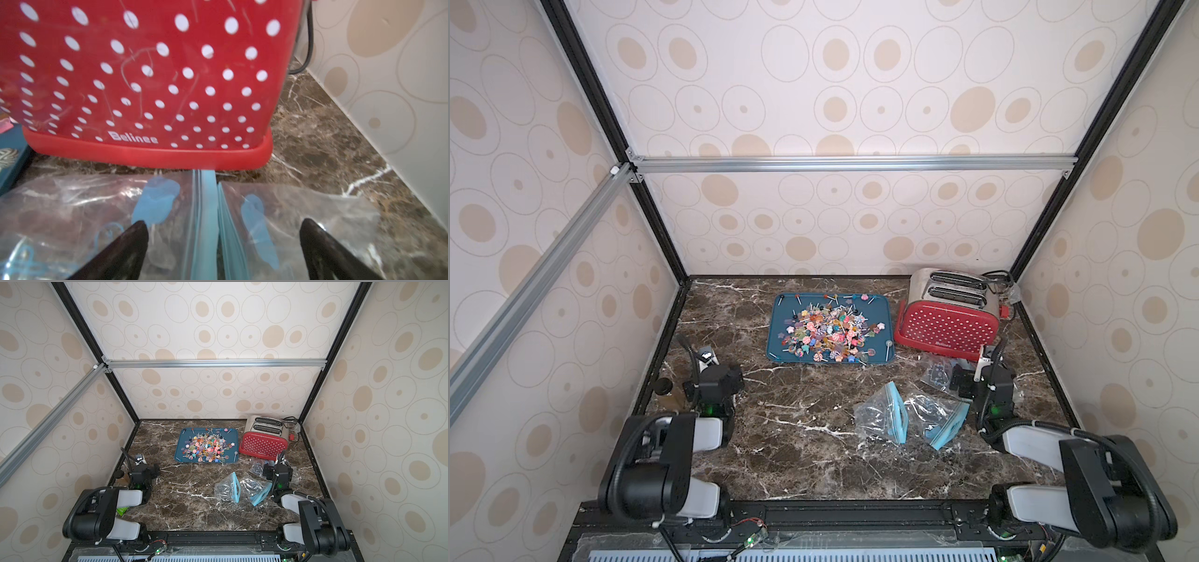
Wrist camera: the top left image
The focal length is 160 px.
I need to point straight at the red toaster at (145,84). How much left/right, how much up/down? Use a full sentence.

Lining up the fingers on the red toaster at (145,84) means moving them 2.0 inches to the left and 2.8 inches up.

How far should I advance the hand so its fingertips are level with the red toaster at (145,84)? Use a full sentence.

The axial distance from the jaws to the red toaster at (145,84) is 1.7 inches.

